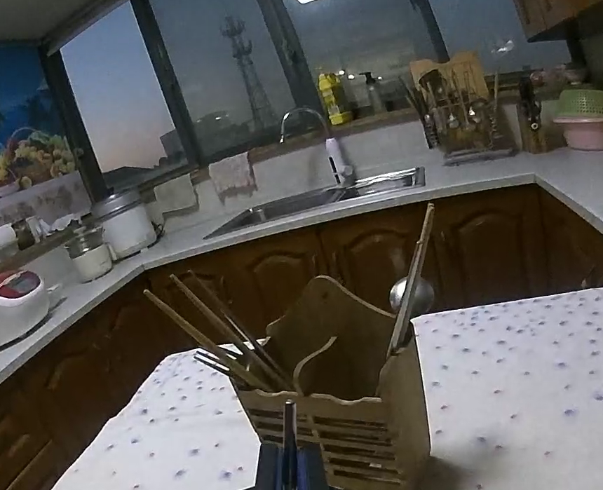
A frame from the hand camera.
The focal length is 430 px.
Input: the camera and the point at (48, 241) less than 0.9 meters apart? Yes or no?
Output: no
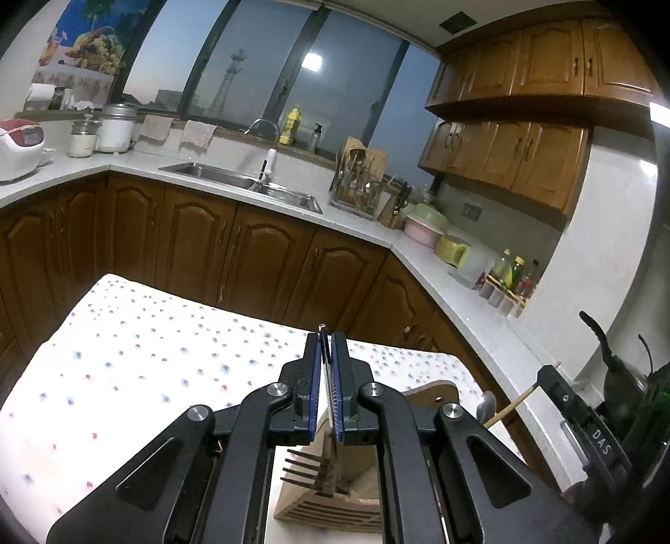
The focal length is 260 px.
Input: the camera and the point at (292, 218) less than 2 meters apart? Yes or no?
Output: yes
